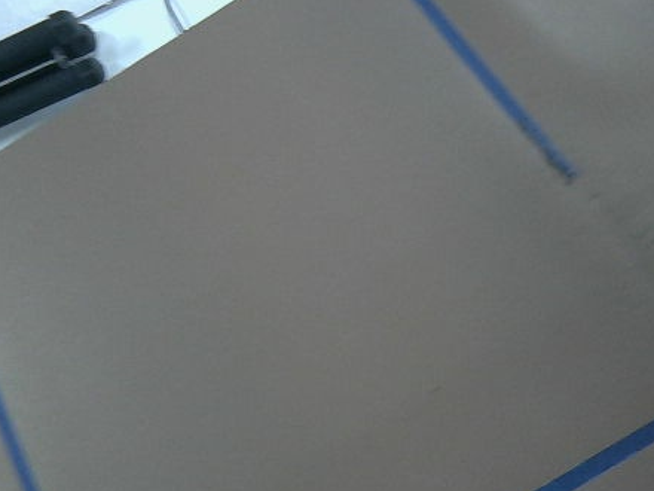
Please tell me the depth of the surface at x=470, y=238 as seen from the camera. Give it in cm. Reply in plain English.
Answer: Along the camera's viewing axis, the surface at x=470, y=238 is 43.9 cm out.
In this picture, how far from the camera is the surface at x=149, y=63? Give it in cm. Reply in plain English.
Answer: The distance from the camera to the surface at x=149, y=63 comes out to 54.5 cm.
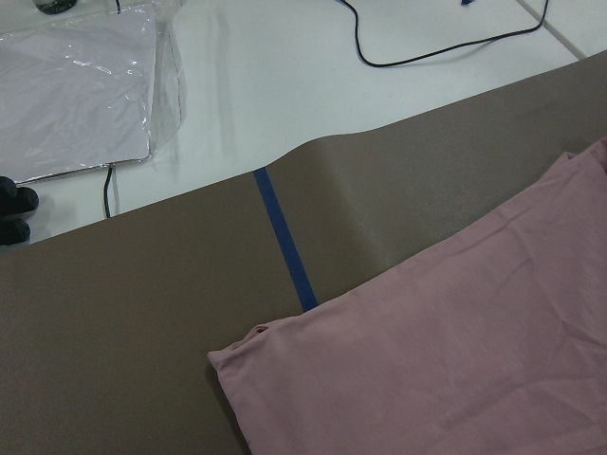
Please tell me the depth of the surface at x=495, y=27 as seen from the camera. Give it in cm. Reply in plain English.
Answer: Along the camera's viewing axis, the surface at x=495, y=27 is 56.9 cm out.
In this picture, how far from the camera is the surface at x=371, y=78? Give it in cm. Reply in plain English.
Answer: The distance from the camera to the surface at x=371, y=78 comes out to 54.1 cm.
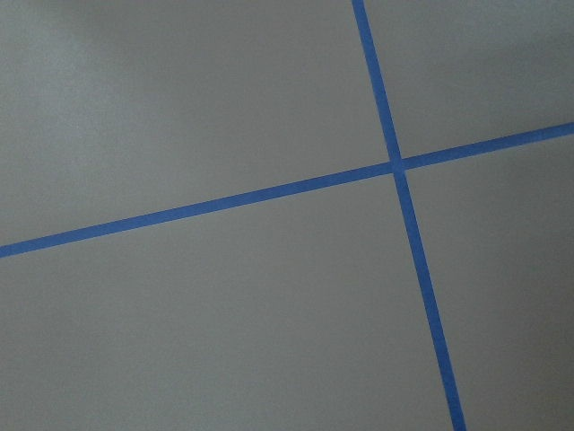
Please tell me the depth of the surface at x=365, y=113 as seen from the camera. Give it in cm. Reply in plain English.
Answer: Along the camera's viewing axis, the surface at x=365, y=113 is 35.9 cm out.
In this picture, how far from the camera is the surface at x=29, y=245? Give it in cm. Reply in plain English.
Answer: The distance from the camera to the surface at x=29, y=245 comes out to 37.1 cm.
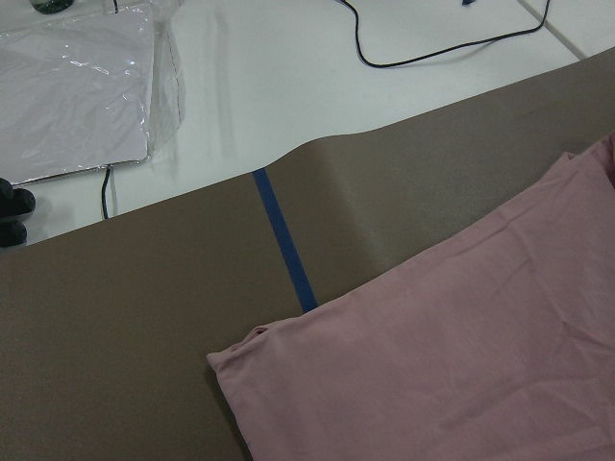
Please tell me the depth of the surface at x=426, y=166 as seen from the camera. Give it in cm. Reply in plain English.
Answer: Along the camera's viewing axis, the surface at x=426, y=166 is 33.3 cm out.
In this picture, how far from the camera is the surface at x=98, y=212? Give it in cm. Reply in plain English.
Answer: The distance from the camera to the surface at x=98, y=212 comes out to 47.5 cm.
